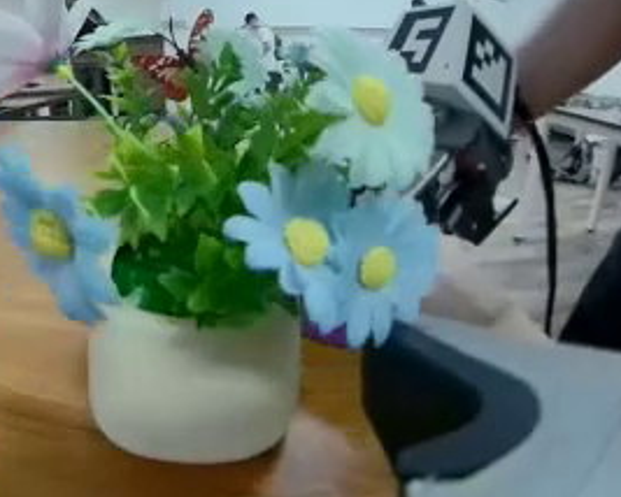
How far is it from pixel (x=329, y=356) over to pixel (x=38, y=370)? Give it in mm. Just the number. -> 169
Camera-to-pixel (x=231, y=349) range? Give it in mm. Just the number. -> 136
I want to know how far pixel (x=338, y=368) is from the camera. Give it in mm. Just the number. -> 222
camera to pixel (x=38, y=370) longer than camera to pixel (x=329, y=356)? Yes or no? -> no
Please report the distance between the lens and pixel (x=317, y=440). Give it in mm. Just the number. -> 179
